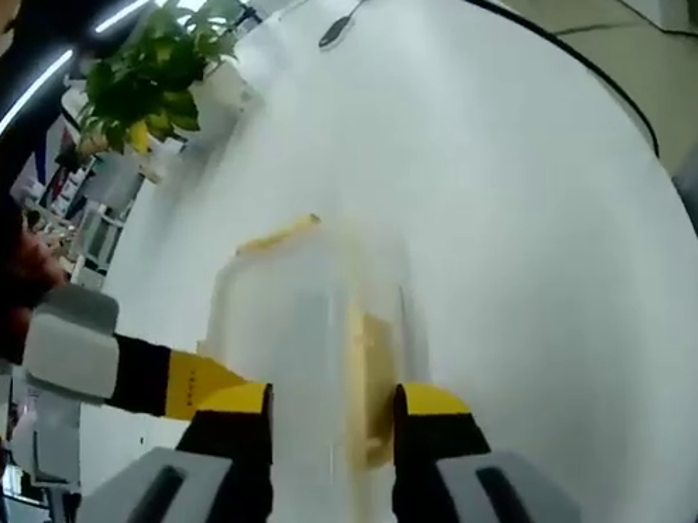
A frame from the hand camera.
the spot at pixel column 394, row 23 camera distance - 0.366 m
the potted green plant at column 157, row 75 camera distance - 0.344 m
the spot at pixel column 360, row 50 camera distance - 0.377 m
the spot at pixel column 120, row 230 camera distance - 2.298 m
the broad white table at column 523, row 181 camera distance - 0.171 m
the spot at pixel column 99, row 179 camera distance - 1.734 m
